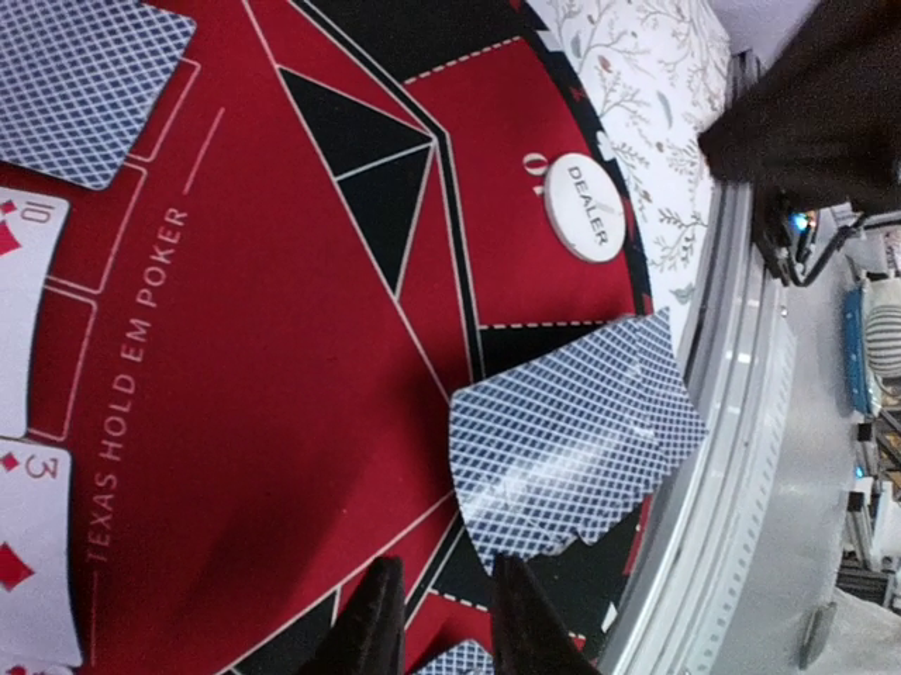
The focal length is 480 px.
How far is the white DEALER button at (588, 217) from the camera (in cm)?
19.8
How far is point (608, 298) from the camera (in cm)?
19.4
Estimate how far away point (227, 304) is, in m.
0.114
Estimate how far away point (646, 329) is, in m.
0.171
